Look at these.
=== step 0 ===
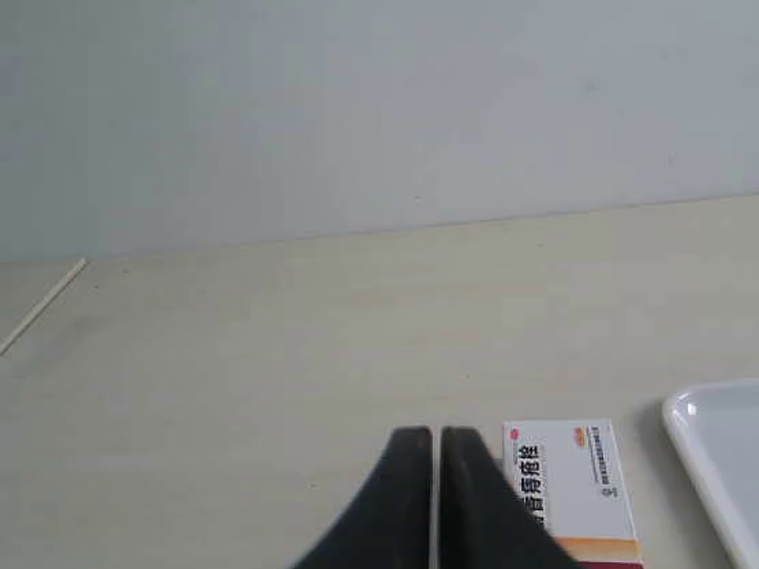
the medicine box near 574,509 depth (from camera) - 13.2 inches
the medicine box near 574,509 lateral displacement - right 2.7 inches
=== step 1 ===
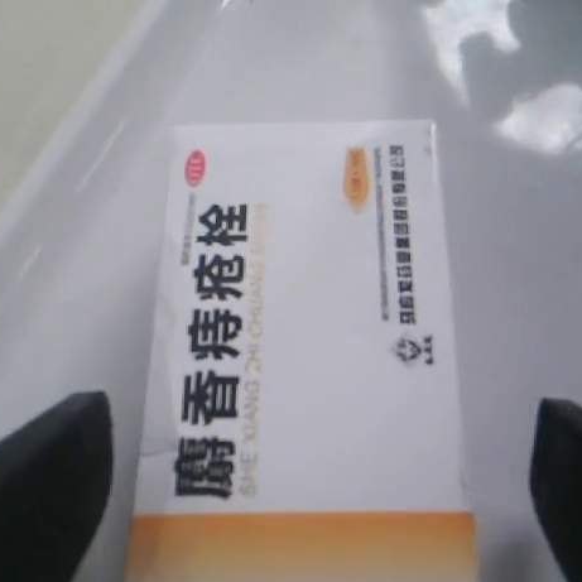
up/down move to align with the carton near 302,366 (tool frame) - up 0.6 inches
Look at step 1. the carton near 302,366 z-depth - 4.6 inches
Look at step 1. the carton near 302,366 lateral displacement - left 0.2 inches
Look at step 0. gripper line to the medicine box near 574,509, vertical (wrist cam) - down 5.7 inches
